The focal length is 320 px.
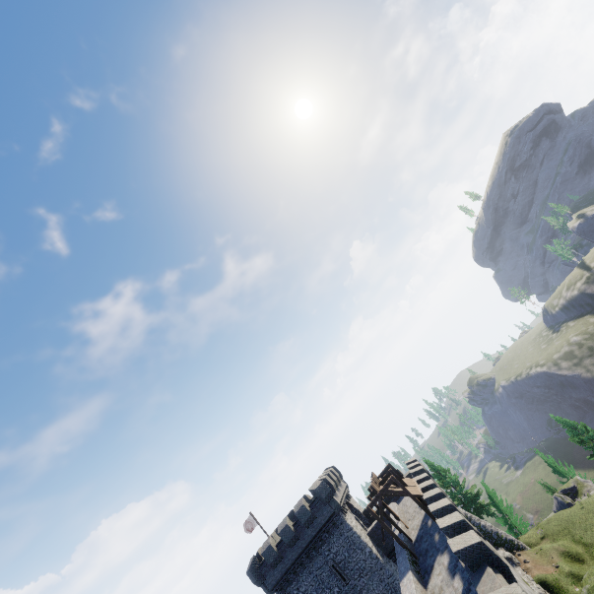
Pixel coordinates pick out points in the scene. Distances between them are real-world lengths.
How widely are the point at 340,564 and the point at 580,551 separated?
2150 centimetres

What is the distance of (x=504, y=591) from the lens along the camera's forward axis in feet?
33.1

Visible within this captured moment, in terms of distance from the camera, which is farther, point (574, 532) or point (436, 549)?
point (574, 532)

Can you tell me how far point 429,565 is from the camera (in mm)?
19503

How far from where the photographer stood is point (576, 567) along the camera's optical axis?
26.1 m

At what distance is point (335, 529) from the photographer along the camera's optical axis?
31.9m

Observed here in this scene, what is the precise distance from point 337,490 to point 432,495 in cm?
1770

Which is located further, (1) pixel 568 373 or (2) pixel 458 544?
(1) pixel 568 373

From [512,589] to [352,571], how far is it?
2689 centimetres

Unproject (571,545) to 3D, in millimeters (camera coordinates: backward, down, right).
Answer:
(-29183, 22985, 25420)

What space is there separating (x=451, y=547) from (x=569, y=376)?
86.6 metres

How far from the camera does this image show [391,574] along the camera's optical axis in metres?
29.8

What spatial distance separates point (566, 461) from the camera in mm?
75788

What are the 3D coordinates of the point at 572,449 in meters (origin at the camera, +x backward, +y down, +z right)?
(-76.30, 36.97, 66.64)

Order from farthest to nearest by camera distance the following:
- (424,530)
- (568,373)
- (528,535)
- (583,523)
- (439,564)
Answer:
(568,373) → (528,535) → (583,523) → (424,530) → (439,564)

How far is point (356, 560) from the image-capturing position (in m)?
30.7

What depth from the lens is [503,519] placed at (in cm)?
3731

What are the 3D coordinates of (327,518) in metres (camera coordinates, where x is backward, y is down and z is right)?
(-31.95, 22.54, 3.11)

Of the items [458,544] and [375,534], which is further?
[375,534]

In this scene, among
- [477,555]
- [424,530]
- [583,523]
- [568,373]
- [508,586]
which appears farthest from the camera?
[568,373]

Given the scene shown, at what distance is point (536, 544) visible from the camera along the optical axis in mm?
32564

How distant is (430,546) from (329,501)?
13127 millimetres

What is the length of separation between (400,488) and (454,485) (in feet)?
61.9
